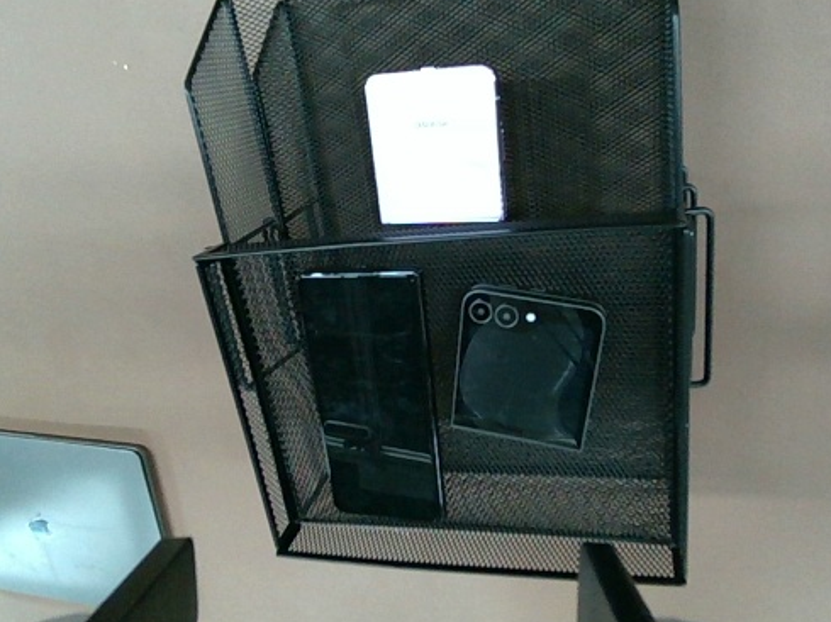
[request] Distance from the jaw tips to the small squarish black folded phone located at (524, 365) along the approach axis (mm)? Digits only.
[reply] 172
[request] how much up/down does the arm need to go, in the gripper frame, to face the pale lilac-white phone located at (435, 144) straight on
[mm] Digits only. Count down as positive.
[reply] -132
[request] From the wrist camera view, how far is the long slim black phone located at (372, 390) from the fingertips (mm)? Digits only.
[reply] 205
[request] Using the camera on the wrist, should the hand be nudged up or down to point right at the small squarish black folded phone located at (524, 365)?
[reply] up
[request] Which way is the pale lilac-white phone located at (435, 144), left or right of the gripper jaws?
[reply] right
